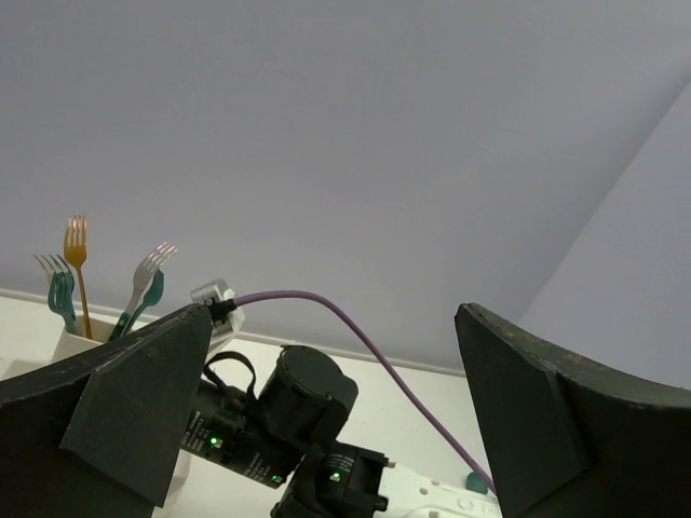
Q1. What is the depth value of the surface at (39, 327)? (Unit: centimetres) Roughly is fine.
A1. 62 cm.

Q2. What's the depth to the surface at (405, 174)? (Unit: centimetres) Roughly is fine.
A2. 78 cm.

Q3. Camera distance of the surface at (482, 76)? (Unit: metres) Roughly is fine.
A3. 0.72 m.

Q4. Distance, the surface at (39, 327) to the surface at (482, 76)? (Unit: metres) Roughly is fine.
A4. 0.81 m.

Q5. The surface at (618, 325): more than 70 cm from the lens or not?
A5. Yes.

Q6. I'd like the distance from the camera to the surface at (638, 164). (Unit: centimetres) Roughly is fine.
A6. 91 cm.

